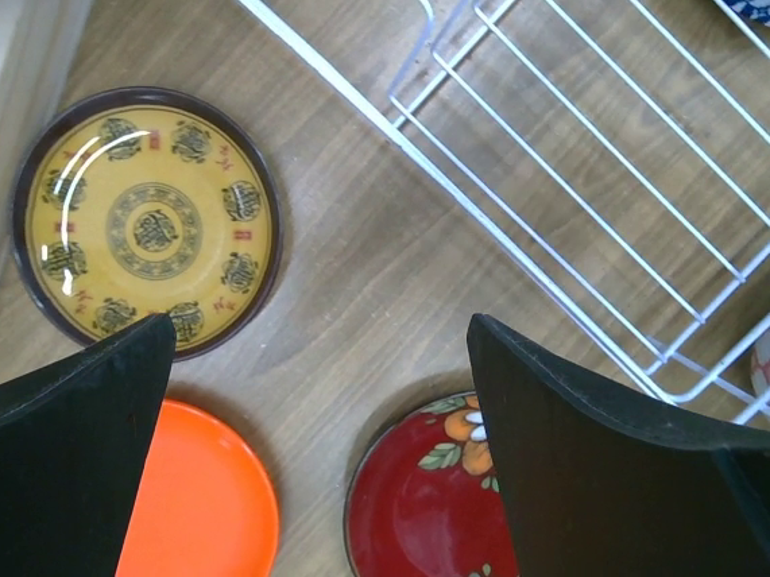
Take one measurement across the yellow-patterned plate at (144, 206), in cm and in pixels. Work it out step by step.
Physical size ≈ 14.7 cm
Edge pixels: (14, 199), (279, 240)
Apparent size = √((279 − 14)² + (240 − 199)²) = 268 px
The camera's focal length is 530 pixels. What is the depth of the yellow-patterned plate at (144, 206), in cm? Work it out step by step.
Distance = focal length × physical size ÷ apparent size = 530 × 14.7 ÷ 268 = 29.1 cm
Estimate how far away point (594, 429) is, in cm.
7.6
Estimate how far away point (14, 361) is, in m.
0.313
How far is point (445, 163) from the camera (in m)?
0.298
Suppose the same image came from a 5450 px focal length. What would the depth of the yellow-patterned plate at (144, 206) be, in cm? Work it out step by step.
Distance = focal length × physical size ÷ apparent size = 5450 × 14.7 ÷ 268 = 298.9 cm
